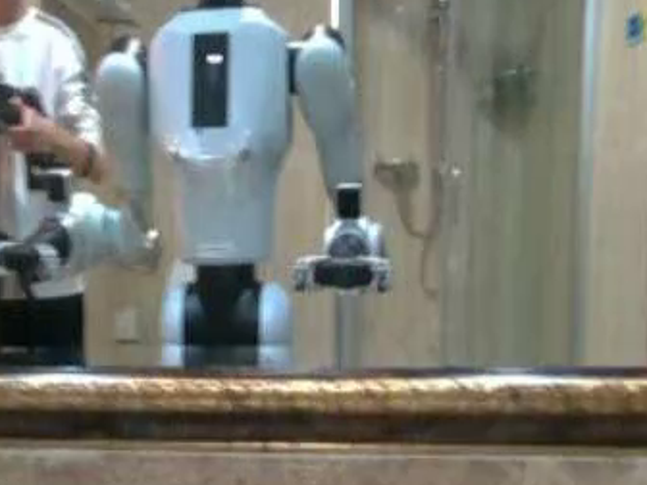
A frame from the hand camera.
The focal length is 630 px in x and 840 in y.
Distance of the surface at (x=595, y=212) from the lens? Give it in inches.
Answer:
75.7 in
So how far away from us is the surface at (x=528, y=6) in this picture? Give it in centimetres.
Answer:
250.2 cm
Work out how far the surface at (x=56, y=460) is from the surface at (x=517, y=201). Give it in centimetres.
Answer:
230.9 cm
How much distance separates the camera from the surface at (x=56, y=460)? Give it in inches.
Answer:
20.9 in
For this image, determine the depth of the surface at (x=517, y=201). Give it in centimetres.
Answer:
258.9 cm
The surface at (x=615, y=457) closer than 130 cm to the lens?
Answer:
yes
